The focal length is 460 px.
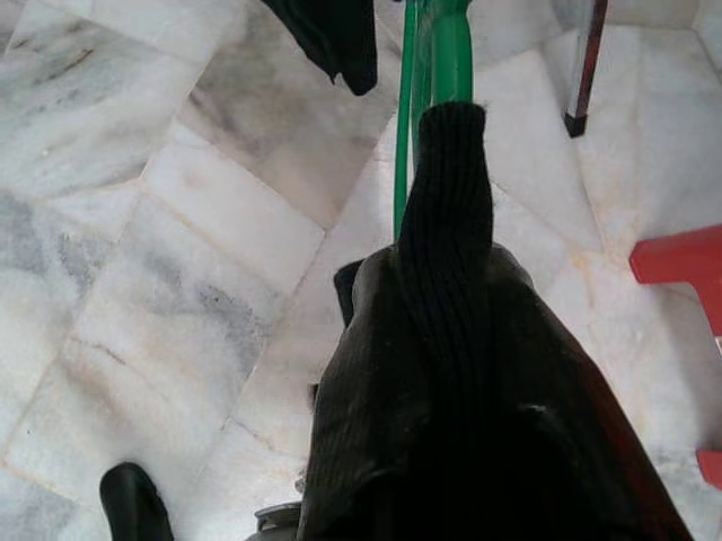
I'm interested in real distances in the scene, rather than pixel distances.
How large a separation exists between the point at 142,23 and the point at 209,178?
0.301m

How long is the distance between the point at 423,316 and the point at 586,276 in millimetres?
661

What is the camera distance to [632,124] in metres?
0.675

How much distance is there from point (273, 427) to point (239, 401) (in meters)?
0.061

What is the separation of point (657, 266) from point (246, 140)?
0.611 m

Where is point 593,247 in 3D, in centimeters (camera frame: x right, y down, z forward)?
(33.2, -2.5, 65.0)

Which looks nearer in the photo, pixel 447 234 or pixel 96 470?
pixel 447 234

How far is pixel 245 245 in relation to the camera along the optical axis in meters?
0.678

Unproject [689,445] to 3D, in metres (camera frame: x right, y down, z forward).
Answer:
(0.441, 0.244, 0.611)

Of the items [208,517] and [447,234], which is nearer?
[447,234]

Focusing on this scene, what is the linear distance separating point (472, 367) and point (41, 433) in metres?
0.793

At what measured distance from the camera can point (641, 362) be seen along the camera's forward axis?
62.6 centimetres

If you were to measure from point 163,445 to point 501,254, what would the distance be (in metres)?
0.693

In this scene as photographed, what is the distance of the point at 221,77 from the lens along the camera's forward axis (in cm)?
72.2

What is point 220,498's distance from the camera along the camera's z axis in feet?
2.050

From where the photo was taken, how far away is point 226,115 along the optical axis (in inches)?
27.99

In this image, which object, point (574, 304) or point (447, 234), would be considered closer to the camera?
point (447, 234)

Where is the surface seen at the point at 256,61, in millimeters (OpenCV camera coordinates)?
(-169, -325, 722)

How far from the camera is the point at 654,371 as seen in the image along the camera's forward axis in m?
0.624

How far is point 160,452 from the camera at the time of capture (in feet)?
2.093

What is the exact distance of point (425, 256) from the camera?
6.3 cm
